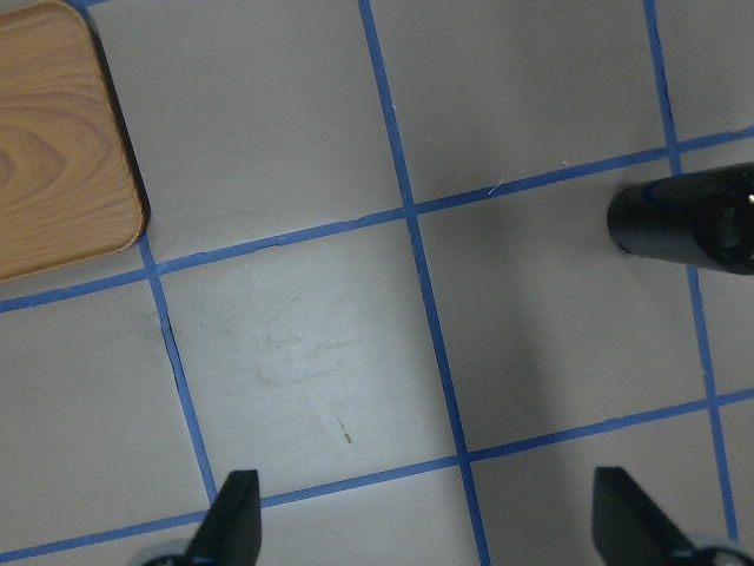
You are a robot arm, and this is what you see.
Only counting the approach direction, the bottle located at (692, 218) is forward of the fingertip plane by 20.7 centimetres.
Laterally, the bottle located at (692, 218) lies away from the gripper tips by 19.3 centimetres right.
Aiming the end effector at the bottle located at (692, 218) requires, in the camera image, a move up.
